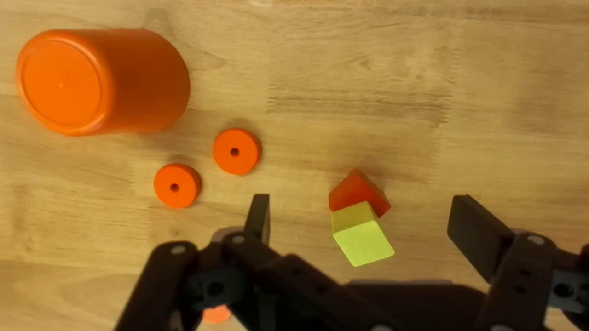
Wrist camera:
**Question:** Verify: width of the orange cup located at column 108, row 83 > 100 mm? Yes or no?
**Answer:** No.

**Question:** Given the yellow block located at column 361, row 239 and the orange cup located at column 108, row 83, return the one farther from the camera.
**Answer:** Looks like the yellow block.

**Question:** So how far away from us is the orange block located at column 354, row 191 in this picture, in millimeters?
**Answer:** I'd say 240 mm.

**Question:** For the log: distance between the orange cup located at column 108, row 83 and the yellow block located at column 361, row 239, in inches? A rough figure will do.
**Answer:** They're about 7 in apart.

